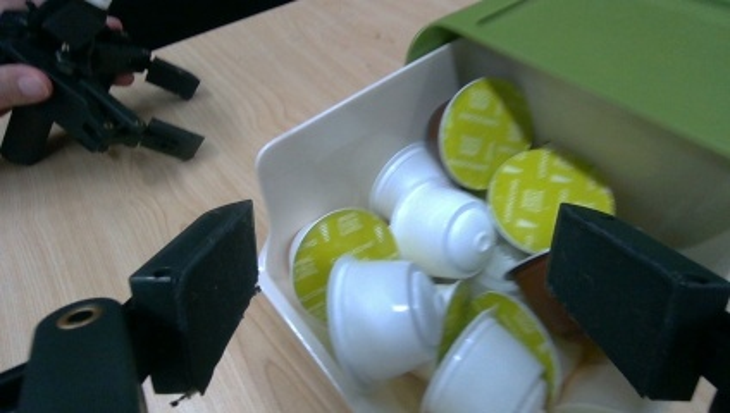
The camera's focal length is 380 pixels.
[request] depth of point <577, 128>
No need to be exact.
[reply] 17 cm
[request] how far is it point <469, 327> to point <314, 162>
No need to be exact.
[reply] 9 cm
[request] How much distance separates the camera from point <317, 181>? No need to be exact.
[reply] 17 cm
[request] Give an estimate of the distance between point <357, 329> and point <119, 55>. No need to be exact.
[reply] 29 cm
